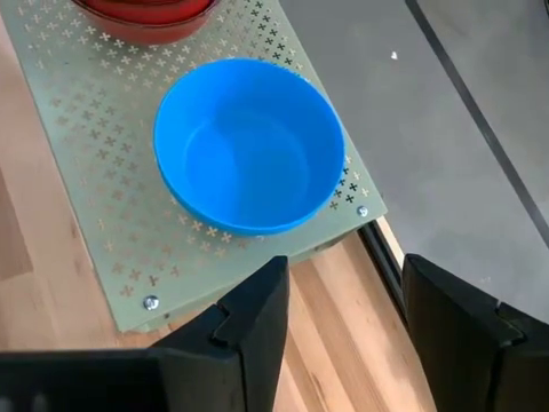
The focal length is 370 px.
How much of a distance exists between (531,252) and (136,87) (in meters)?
1.77

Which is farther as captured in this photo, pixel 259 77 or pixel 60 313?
pixel 60 313

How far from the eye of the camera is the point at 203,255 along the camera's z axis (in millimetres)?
265

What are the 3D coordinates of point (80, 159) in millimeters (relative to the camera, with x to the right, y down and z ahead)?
(-132, -32, 268)

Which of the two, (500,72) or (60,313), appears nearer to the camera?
(60,313)

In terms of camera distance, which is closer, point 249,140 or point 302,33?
point 249,140

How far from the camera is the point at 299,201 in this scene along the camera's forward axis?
0.833 feet

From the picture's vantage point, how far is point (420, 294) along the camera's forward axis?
0.09 metres

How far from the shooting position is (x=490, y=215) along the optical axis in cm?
152.8

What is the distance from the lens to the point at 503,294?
4.656 feet

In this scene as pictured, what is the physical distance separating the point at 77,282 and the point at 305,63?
296 millimetres

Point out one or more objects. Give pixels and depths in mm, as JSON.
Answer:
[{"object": "blue bowl", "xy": [247, 144], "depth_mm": 277}]

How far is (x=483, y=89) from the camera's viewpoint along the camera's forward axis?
70.02 inches

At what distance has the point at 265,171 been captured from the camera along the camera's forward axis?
0.27 metres

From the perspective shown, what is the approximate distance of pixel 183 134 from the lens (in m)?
0.26

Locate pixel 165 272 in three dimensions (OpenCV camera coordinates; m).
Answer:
(-0.072, 0.045, 0.256)

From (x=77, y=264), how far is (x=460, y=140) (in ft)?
5.51

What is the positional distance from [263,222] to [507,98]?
205.1 cm
